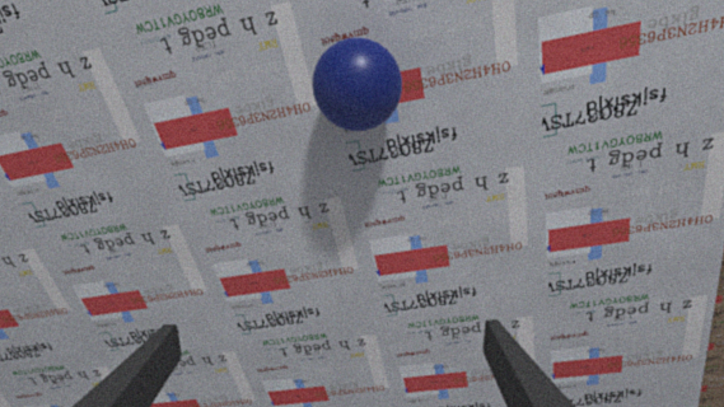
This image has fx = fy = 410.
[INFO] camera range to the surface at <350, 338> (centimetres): 44.9
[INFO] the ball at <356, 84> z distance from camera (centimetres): 27.4
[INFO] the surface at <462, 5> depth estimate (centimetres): 30.9
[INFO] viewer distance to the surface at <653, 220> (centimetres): 36.5
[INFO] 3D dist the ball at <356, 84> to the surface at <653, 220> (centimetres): 29.7
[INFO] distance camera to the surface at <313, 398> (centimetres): 49.1
